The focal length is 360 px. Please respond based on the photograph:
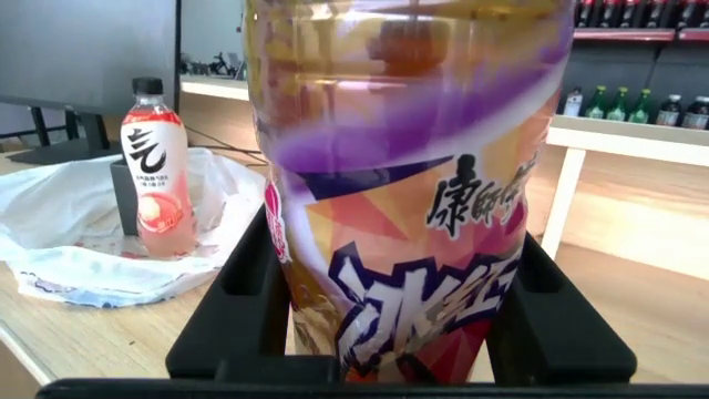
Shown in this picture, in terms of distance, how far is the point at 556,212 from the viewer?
0.431 m

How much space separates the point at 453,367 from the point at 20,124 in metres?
1.341

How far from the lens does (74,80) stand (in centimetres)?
77.0

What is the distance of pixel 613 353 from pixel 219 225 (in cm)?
46.4

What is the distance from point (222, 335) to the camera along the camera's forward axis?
70 mm

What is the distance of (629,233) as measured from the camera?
48.6 cm

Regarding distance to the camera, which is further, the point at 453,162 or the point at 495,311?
the point at 495,311

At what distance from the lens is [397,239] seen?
66 millimetres

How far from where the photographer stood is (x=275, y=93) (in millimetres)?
62

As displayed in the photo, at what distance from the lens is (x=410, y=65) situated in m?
0.053

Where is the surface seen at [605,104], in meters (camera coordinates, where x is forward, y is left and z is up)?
(1.660, -1.147, 0.430)

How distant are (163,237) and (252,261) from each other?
0.398m

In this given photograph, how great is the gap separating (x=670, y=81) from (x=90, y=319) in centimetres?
207.4

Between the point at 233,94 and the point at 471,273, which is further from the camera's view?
the point at 233,94

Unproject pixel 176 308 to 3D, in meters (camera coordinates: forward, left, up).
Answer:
(0.366, 0.179, -0.111)

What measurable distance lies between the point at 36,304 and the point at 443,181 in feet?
1.534

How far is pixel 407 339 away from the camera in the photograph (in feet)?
0.253

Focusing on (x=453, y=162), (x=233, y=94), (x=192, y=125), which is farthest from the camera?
(x=192, y=125)

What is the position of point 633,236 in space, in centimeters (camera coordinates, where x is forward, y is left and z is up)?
(48.4, -37.2, -5.1)

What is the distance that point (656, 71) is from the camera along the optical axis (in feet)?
5.094

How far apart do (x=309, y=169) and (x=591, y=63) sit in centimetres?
203.1

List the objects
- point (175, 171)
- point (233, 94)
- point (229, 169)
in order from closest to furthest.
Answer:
point (175, 171), point (229, 169), point (233, 94)

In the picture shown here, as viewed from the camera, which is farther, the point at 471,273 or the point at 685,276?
the point at 685,276
